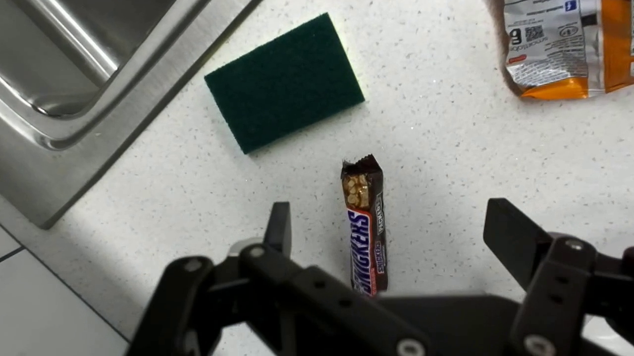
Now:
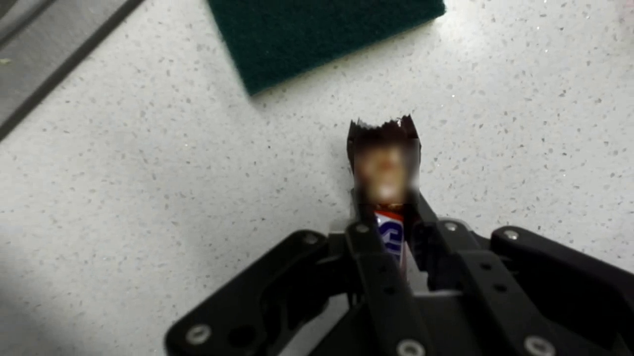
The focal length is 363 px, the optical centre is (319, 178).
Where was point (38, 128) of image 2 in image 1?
[120, 173]
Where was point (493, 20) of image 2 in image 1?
[404, 97]
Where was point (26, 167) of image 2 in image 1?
[114, 196]
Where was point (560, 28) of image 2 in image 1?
[452, 101]
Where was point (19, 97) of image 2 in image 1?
[107, 155]
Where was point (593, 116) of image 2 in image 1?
[481, 159]
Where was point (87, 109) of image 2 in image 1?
[148, 160]
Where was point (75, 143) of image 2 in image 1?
[142, 182]
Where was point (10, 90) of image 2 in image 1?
[102, 151]
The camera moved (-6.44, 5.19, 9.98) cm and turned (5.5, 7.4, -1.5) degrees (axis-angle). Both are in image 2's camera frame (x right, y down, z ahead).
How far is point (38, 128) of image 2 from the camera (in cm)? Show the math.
Same point in image 1: (120, 173)
Lens distortion: small
With the camera's turn undone = (120, 173) rotated by (-5.5, -7.4, 1.5) degrees = (53, 203)
Shift in y = 203 - 128 = 75 px
Pixels from centre = 203 - 178 = 25 px
Depth = (focal length * move down - pixels from centre * move ahead) / shift = (363 * 5.19 - 25 * 9.98) / 75 = (1883.97 - 249.5) / 75 = 1634.47 / 75 = 21.8 cm
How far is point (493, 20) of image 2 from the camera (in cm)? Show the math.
Same point in image 1: (404, 97)
Lens distortion: small
With the camera's turn undone = (404, 97) rotated by (-5.5, -7.4, 1.5) degrees = (356, 136)
Shift in x = 356 - 493 = -137 px
Pixels from centre = 356 - 319 = 37 px
Depth = (focal length * move right - pixels from centre * move ahead) / shift = (363 * (-6.44) - 37 * 9.98) / (-137) = (-2337.72 - 369.26) / (-137) = -2706.98 / (-137) = 19.8 cm
